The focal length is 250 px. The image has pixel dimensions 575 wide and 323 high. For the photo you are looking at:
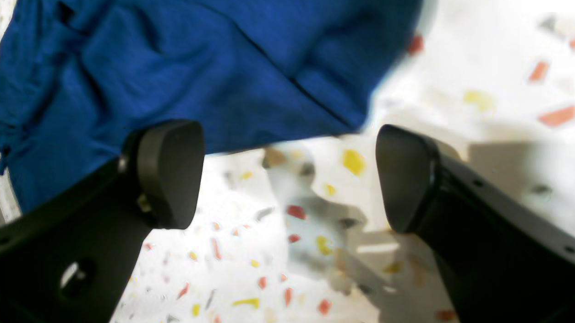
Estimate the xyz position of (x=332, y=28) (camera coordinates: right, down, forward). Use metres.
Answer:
(0.021, -0.063, 0.118)

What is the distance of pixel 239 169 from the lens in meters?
0.171

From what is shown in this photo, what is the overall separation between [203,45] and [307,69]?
0.247ft

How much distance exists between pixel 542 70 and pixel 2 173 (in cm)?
69.4

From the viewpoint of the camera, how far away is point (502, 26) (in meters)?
0.091

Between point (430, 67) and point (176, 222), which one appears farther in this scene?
point (430, 67)

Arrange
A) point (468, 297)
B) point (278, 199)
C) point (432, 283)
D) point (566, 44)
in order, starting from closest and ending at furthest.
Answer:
point (468, 297), point (566, 44), point (432, 283), point (278, 199)

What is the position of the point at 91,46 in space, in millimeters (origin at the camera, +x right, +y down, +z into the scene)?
(-169, -99, 215)

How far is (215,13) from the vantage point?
14.8cm

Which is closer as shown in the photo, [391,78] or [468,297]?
[468,297]

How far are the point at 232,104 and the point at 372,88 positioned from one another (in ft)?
0.268

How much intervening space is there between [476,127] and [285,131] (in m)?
0.087

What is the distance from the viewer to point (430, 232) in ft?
0.241

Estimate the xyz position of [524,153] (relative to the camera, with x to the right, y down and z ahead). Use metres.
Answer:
(0.091, -0.003, 0.096)

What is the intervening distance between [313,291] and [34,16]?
1.247 feet

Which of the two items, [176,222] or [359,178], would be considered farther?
[359,178]

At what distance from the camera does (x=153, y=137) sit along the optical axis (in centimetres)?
7.2

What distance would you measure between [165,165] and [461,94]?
0.114 metres

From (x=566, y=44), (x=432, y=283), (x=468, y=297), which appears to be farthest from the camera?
(x=432, y=283)

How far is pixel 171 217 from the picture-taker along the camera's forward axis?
0.078m

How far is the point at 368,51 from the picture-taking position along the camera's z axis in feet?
0.369

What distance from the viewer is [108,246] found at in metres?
0.064

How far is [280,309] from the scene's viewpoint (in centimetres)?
16.3
